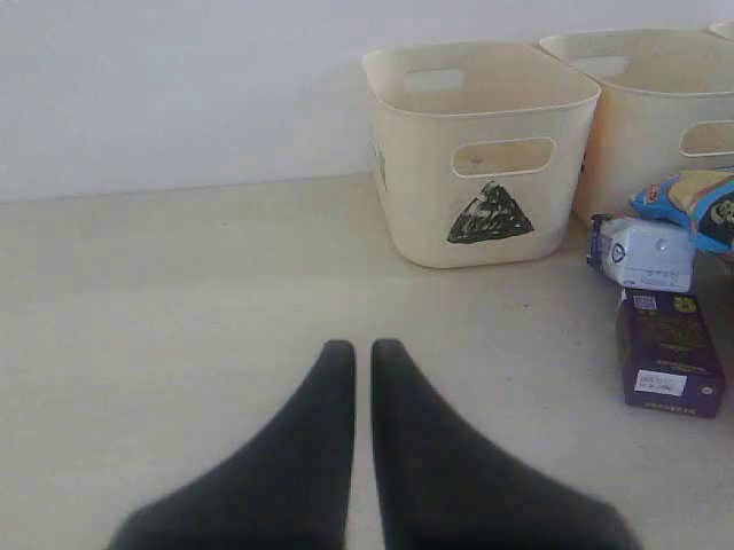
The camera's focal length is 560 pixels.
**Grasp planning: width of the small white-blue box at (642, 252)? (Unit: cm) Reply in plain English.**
The physical width of the small white-blue box at (642, 252) comes out to 4.6 centimeters.

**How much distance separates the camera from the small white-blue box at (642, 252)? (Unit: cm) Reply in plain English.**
The depth of the small white-blue box at (642, 252) is 38.0 centimeters.

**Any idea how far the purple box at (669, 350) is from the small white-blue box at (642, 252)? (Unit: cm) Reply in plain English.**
The actual distance between the purple box at (669, 350) and the small white-blue box at (642, 252) is close to 6.9 centimeters.

